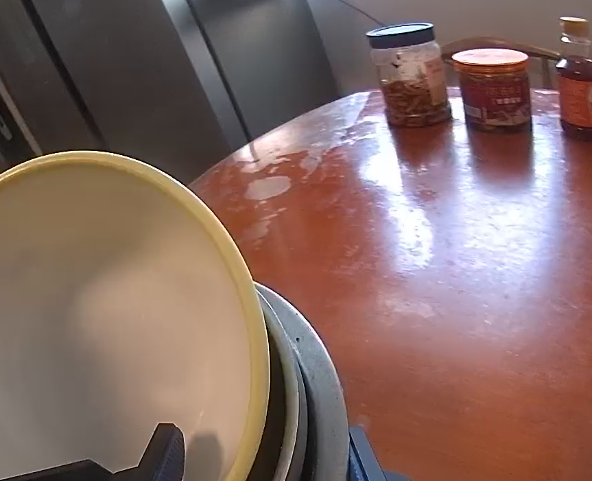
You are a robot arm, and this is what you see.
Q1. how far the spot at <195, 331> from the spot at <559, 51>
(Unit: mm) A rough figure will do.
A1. The spot at <559, 51> lies at a distance from the spot at <195, 331> of about 1395 millimeters.

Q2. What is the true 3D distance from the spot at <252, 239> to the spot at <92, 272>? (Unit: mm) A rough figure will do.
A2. The real-world distance between the spot at <252, 239> and the spot at <92, 272> is approximately 313 millimeters.

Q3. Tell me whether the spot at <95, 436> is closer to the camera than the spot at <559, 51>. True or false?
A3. true

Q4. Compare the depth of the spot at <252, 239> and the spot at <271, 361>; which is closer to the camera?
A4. Depth-wise, of the spot at <252, 239> and the spot at <271, 361>, the nearer is the spot at <271, 361>.

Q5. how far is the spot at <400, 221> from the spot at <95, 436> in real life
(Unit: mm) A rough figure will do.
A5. Taking depth into account, the spot at <95, 436> and the spot at <400, 221> are 327 millimeters apart.

